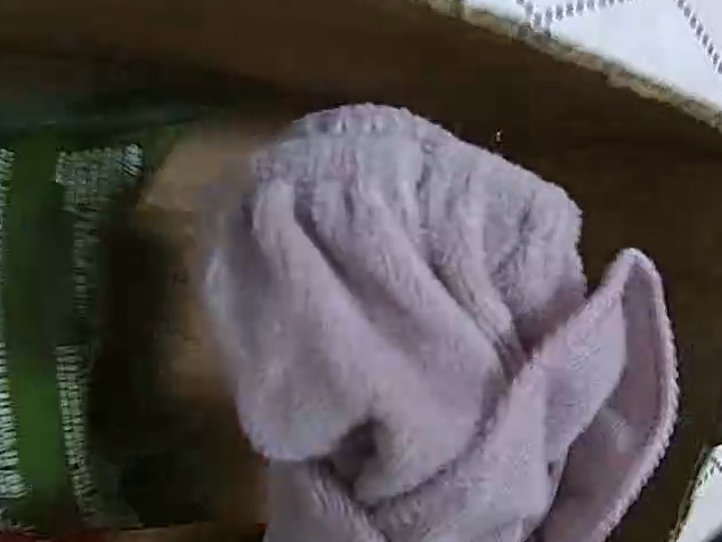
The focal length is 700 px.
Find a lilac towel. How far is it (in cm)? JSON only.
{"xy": [456, 421], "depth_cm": 8.3}
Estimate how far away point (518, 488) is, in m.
0.08
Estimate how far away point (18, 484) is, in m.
0.13
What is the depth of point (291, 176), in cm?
8.4
